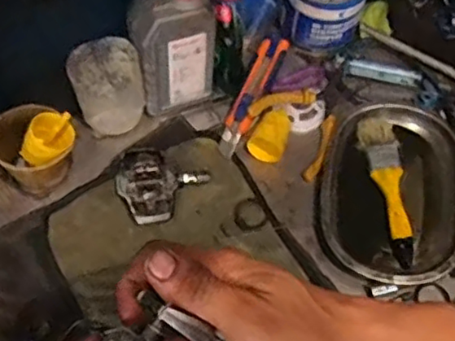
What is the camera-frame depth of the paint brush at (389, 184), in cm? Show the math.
Edges: (367, 117), (413, 263)
Actual size across the line of sight ≈ 16.9 cm
Size in the image = √((413 - 367)² + (263 - 117)²) = 153 px
Focal length ≈ 620 px
Depth = focal length · actual size / size in the image = 620 · 16.9 / 153 = 68.5 cm
